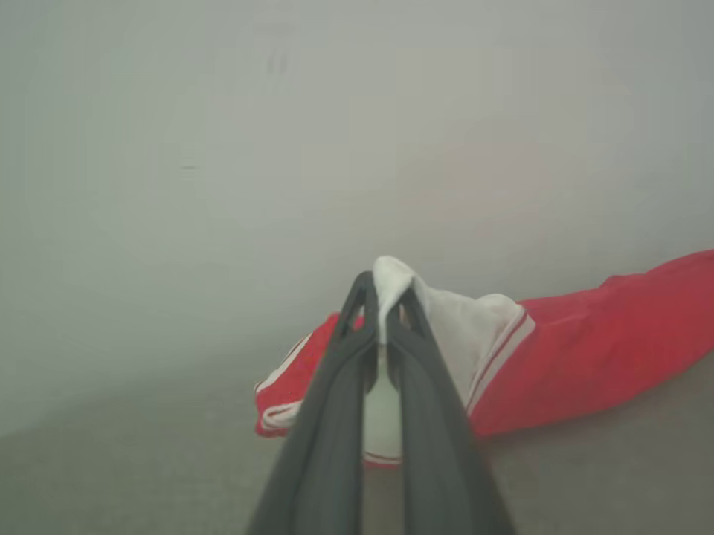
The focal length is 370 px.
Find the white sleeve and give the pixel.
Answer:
[471, 327]

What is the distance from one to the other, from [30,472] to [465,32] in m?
0.558

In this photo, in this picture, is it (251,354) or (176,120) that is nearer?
(176,120)

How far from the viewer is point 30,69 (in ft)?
1.162

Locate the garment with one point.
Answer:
(626, 334)

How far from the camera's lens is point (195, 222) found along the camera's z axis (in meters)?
0.436

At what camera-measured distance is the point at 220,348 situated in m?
0.515

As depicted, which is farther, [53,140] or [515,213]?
[515,213]

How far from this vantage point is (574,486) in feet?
0.696

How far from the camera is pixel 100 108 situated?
37.4 centimetres

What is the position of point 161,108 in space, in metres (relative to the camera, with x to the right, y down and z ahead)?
(-0.198, -0.163, 0.379)

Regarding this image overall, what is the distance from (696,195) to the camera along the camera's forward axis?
1.614 feet

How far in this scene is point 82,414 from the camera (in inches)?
13.53

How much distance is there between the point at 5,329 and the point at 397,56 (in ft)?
1.883

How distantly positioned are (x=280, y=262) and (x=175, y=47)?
0.816ft

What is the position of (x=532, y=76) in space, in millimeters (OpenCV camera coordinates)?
(206, -226, 396)

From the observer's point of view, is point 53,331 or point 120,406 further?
point 53,331

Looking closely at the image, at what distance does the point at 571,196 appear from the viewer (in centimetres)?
47.1

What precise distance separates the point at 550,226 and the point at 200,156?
1.492 ft
